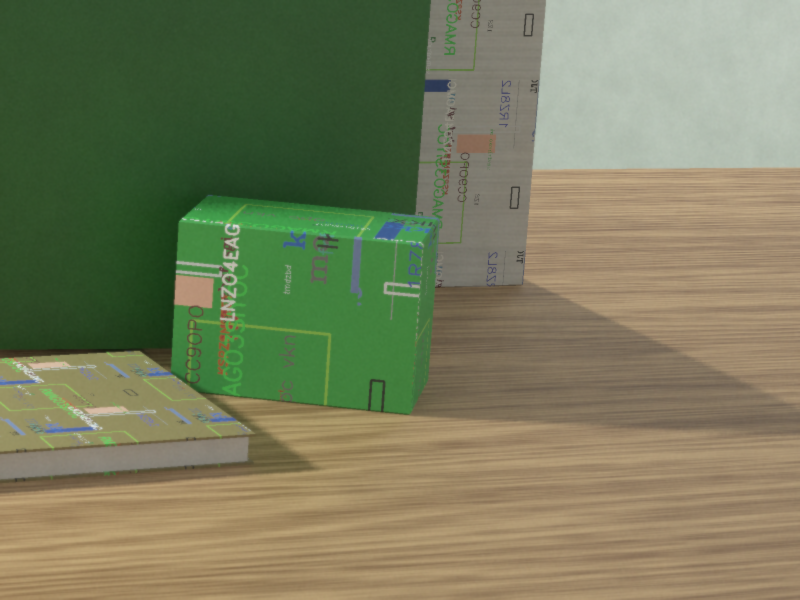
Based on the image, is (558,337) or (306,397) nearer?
(306,397)

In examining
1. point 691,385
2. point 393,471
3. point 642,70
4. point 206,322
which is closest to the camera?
point 393,471

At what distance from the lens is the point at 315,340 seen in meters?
1.108

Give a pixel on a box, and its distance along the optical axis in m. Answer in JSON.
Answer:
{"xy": [305, 303], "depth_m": 1.105}

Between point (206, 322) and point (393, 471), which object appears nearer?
point (393, 471)

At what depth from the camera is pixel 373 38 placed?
3.830 feet

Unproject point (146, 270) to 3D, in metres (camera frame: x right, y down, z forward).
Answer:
(-0.104, -0.012, 1.164)

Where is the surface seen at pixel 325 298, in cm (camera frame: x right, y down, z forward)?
(-2.9, -0.1, 110.3)

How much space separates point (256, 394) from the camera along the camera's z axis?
1116 millimetres

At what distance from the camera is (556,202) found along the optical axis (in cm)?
153.9

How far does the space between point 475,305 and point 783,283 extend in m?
0.177

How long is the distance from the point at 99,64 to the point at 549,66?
3.600 m

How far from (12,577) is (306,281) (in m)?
0.243

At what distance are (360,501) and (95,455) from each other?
9.5 cm

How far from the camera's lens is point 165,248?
1164 mm

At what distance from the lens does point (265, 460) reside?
3.406 feet

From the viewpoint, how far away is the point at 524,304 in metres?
1.304

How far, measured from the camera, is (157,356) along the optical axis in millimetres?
1170
